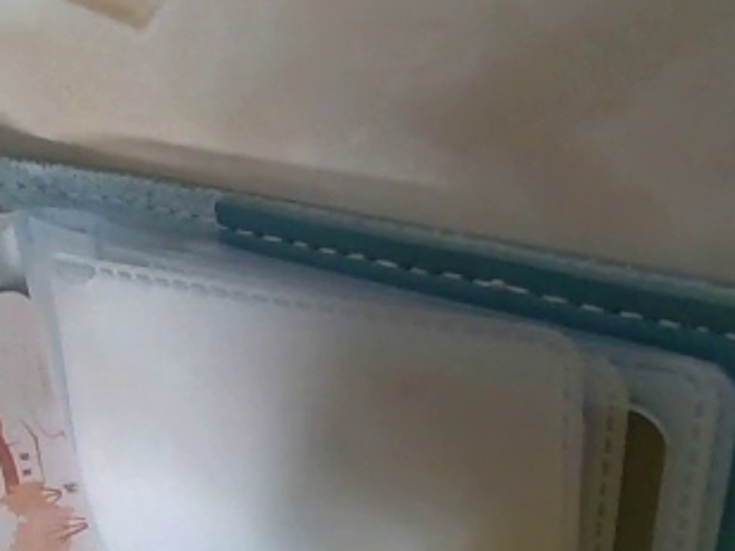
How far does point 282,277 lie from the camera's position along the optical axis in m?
0.084

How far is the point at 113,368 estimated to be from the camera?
9.5cm

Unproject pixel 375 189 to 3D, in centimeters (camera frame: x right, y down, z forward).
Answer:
(0.1, -0.8, 8.4)

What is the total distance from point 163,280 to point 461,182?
3.0cm

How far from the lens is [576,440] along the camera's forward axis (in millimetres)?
76

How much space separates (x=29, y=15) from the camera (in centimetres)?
9.6

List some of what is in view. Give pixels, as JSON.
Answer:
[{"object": "clear sleeve", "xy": [316, 456]}]

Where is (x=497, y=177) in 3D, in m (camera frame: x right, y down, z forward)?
(0.011, -0.008, 0.078)

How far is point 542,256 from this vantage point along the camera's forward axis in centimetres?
7.8

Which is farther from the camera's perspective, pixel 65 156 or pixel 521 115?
pixel 65 156

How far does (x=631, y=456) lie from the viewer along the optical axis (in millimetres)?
75

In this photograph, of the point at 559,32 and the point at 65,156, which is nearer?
the point at 559,32

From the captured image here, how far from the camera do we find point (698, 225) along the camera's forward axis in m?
0.071

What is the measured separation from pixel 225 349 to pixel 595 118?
0.128 ft

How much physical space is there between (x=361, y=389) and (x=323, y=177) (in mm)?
20

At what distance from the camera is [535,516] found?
0.263 ft

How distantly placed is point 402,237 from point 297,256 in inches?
0.41

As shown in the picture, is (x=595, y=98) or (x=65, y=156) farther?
(x=65, y=156)
